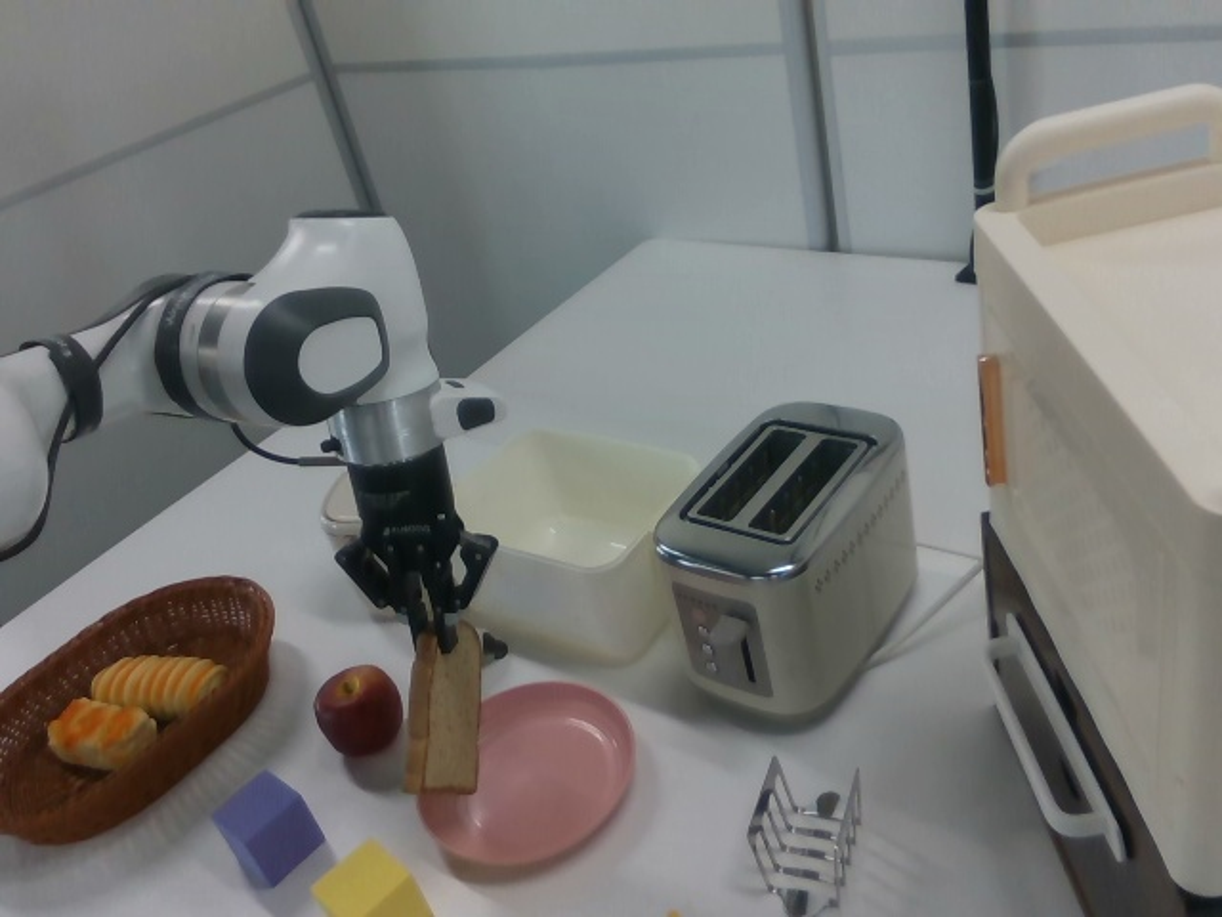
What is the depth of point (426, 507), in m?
0.88
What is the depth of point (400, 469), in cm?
86.5
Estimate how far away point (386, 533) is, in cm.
91.0
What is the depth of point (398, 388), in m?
0.83
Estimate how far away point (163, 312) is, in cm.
78.1
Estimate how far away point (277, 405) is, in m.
0.75
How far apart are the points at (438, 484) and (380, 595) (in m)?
0.12
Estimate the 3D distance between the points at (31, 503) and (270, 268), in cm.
24.1
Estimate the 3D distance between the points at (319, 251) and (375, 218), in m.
0.05
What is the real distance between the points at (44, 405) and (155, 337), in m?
0.09
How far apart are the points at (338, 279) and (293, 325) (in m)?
0.06
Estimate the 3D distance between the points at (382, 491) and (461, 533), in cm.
7.5
